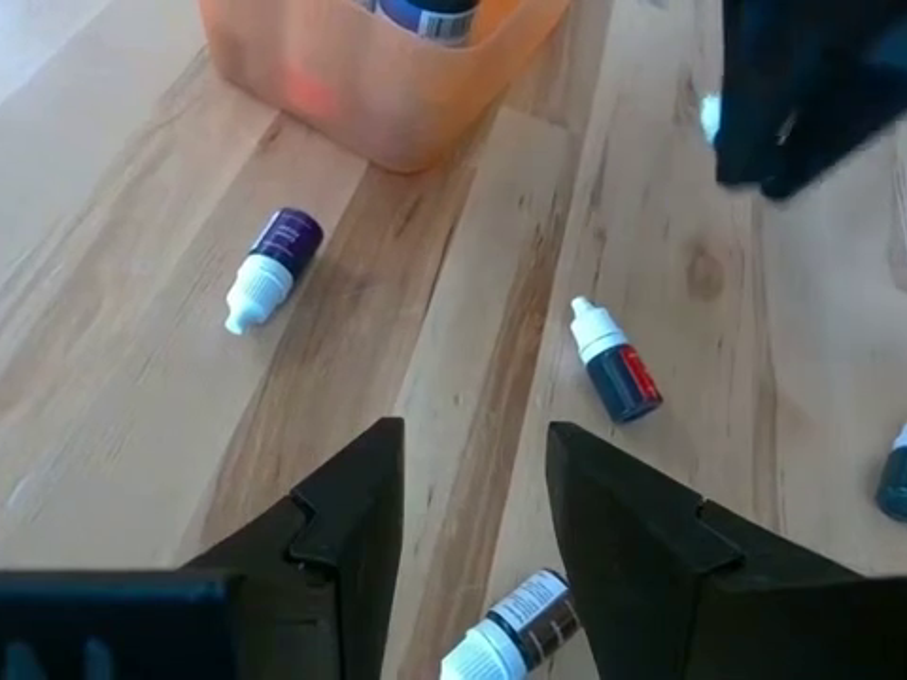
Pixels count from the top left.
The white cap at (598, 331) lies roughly 5 inches from the fingertips.
